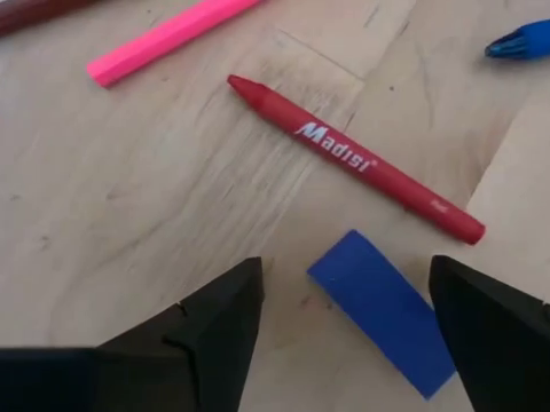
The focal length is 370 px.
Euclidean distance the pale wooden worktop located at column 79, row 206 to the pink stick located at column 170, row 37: 6 centimeters
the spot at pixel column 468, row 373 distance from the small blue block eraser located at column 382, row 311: 3 centimeters
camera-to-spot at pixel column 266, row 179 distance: 11 centimeters
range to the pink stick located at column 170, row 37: 11 centimeters
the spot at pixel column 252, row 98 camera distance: 11 centimeters
